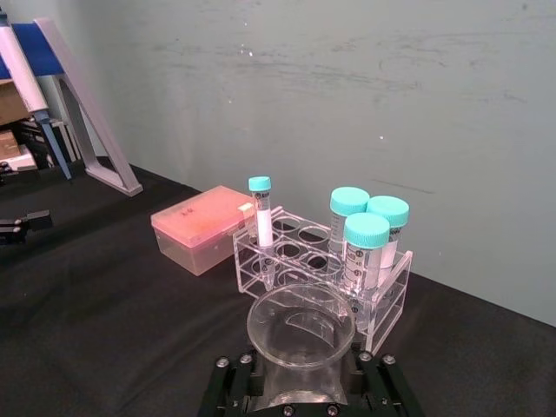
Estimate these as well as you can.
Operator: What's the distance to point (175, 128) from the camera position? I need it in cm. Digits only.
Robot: 105.9
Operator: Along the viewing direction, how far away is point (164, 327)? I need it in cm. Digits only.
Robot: 33.8
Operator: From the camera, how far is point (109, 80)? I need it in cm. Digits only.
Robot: 118.6
